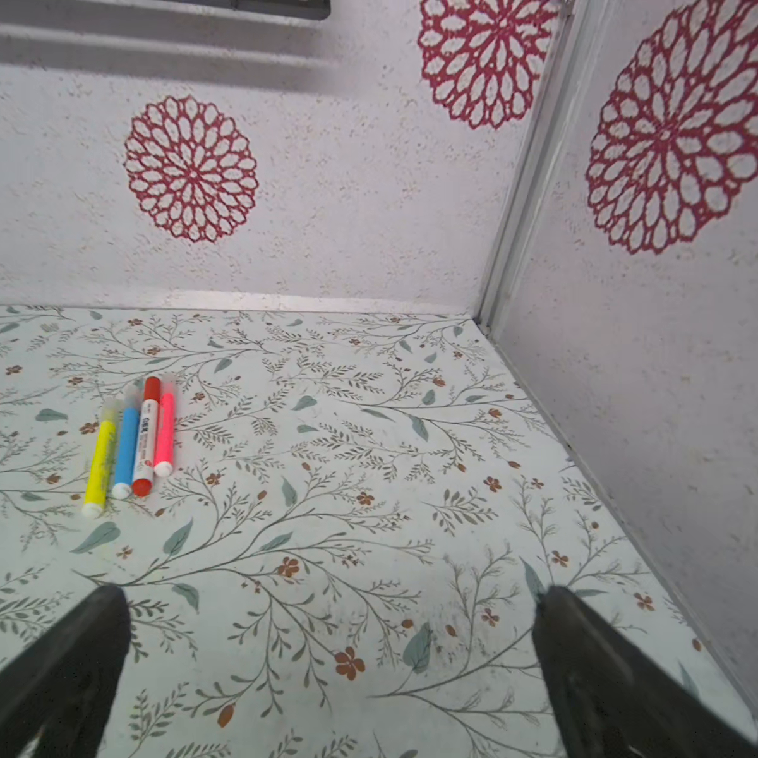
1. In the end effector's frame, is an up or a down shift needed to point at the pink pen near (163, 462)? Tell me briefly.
The gripper should go down.
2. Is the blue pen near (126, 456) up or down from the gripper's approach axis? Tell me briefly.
Move down.
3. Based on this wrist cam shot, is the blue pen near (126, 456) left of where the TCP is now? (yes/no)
yes
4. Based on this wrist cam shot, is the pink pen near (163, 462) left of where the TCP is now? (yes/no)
yes
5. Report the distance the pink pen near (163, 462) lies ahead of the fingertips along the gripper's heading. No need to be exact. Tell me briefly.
Looks like 24 cm.
